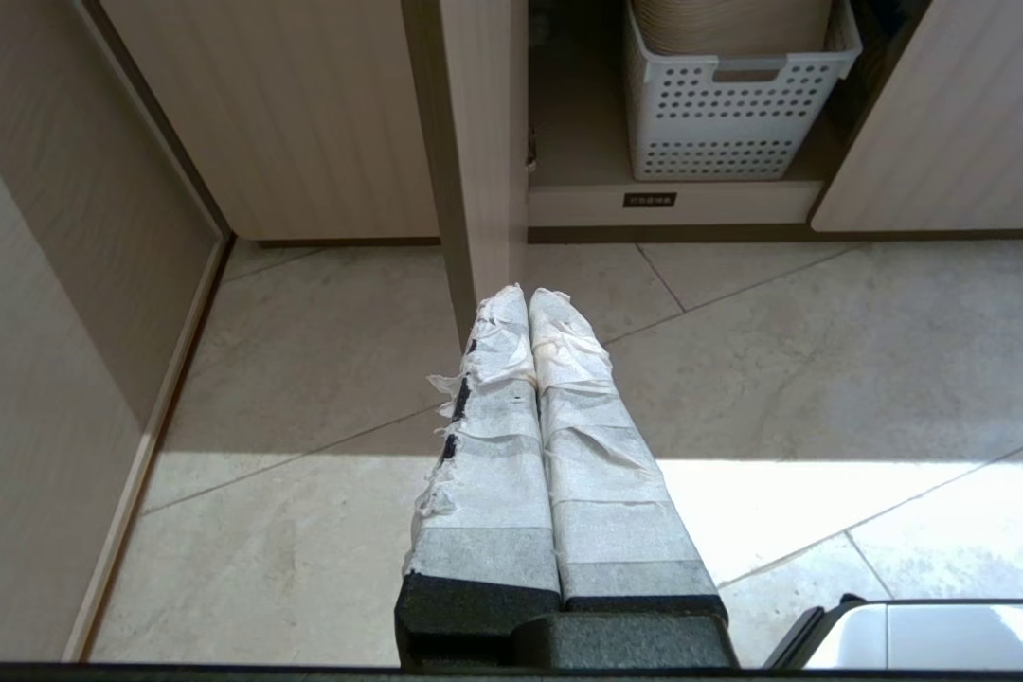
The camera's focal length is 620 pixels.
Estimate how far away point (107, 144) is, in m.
0.695
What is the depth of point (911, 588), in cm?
65.0
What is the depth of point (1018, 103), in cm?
67.5
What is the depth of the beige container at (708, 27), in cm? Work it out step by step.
Actual span ≈ 23.0 cm
Edge pixels: (639, 27), (826, 27)
Apparent span = 826 - 639 = 187 px
Depth = focal length · actual span / apparent span = 620 · 23.0 / 187 = 76.3 cm
